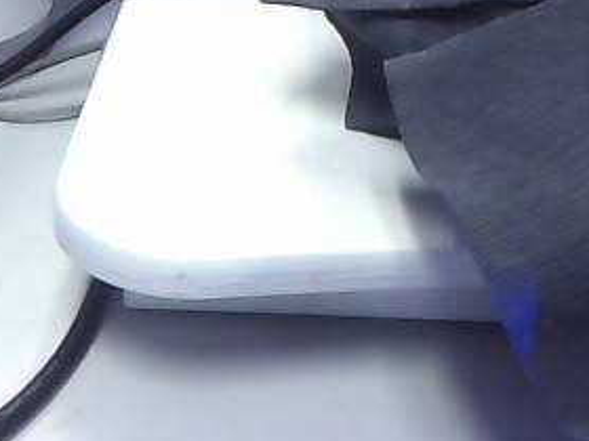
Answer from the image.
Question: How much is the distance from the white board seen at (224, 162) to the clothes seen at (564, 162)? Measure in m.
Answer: ~0.133 m

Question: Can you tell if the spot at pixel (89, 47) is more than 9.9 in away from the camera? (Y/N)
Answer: Y

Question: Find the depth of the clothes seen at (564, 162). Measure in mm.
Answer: ~257 mm

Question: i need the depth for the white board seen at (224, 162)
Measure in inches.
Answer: ~13.6 in

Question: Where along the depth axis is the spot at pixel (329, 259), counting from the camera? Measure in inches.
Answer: ~12.0 in

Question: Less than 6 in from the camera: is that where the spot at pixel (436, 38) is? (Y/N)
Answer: N

